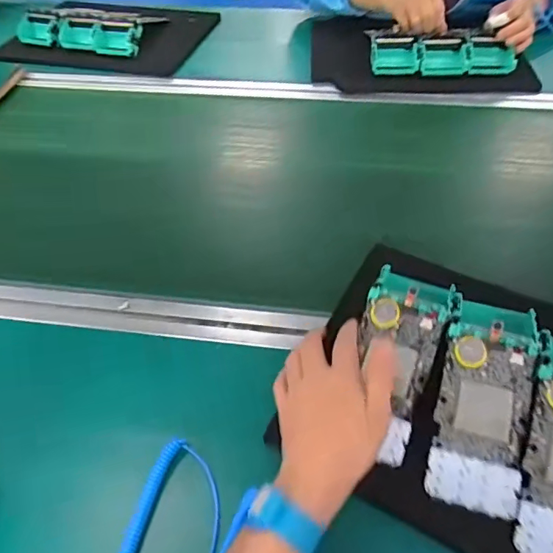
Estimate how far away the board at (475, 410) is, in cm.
39.5
